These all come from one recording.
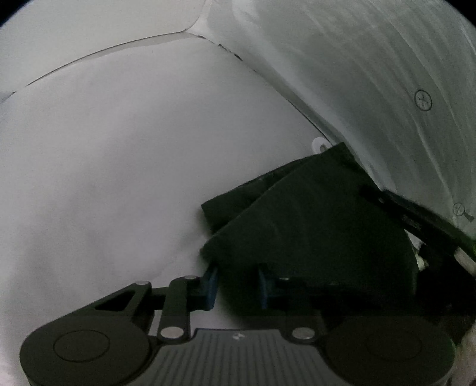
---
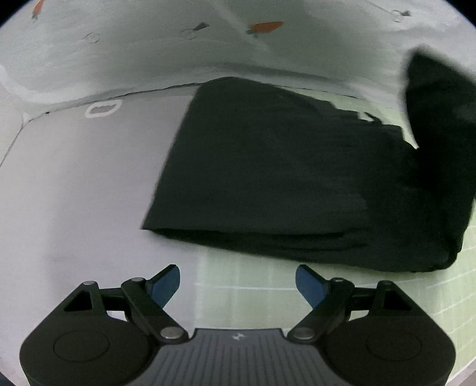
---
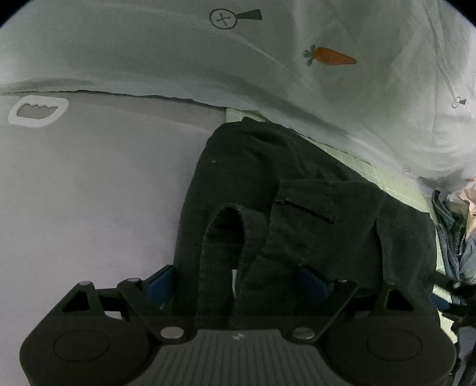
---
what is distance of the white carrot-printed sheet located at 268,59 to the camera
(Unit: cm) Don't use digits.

Twenty-four centimetres.

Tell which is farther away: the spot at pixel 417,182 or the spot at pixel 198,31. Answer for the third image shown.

The spot at pixel 417,182.

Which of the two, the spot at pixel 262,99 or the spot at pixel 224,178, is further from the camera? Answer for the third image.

The spot at pixel 262,99.

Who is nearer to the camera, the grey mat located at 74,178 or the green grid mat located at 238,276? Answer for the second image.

The green grid mat.

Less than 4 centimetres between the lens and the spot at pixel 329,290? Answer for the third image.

No.

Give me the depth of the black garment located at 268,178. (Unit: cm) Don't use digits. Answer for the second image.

Twenty-six centimetres.

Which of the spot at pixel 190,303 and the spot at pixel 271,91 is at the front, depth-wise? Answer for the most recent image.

The spot at pixel 190,303.

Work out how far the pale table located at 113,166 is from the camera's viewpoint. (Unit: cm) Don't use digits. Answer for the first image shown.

Fourteen centimetres.

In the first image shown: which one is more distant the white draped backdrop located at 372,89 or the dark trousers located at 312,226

The white draped backdrop.

